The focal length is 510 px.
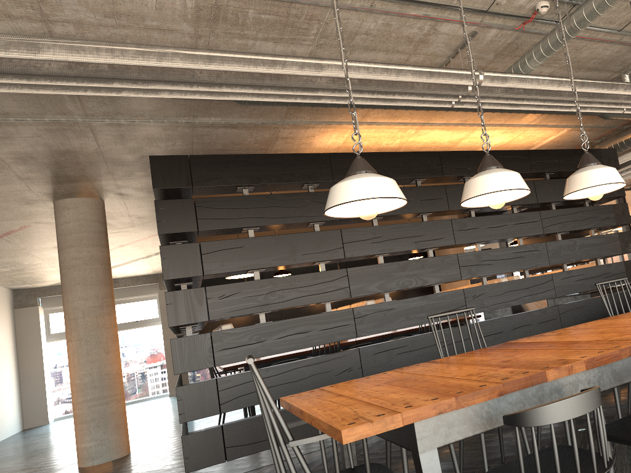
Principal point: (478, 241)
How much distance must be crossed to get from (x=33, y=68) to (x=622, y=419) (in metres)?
3.49

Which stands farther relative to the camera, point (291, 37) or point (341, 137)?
point (341, 137)

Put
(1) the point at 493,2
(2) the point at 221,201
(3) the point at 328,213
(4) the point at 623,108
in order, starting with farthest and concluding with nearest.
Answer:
(4) the point at 623,108 → (2) the point at 221,201 → (1) the point at 493,2 → (3) the point at 328,213

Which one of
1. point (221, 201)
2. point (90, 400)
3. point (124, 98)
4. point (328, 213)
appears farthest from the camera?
point (90, 400)

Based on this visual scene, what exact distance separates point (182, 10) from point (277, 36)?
60 cm

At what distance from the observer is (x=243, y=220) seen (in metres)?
4.57

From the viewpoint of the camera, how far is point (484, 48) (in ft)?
14.0

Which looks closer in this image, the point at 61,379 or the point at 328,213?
the point at 328,213

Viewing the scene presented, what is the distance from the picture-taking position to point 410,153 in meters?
5.50

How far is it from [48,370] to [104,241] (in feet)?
28.0

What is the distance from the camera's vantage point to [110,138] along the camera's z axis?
4.66m

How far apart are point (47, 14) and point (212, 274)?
2.19 meters

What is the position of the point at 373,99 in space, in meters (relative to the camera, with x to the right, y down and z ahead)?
(-0.82, -1.11, 4.00)

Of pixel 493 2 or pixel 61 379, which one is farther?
pixel 61 379

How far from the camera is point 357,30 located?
364 cm

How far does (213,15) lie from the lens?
3.18 meters

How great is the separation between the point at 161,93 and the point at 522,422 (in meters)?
3.13

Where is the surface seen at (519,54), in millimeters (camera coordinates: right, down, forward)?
(354, -1637, 4482)

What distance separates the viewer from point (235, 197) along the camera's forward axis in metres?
4.57

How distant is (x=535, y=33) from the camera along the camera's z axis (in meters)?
4.16

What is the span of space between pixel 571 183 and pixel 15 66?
3017 millimetres

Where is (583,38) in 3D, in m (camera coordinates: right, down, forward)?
(0.89, -1.74, 4.38)

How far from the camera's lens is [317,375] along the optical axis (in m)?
4.64
